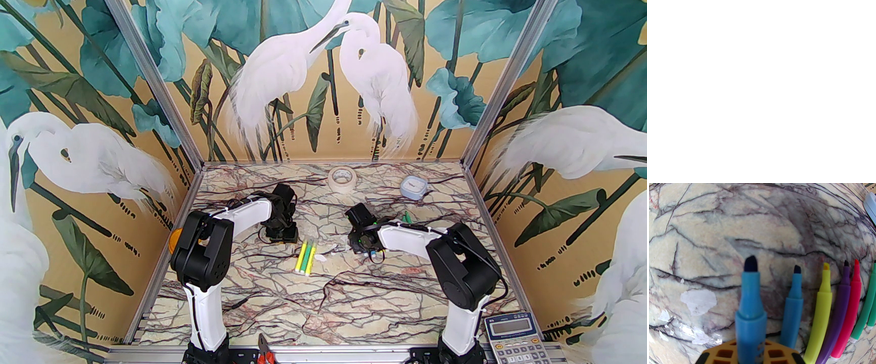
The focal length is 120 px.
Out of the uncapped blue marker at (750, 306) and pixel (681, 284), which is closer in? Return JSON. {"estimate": "uncapped blue marker at (750, 306)"}
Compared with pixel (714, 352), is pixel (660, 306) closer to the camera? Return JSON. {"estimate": false}
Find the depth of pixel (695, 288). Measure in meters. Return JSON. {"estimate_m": 0.096}
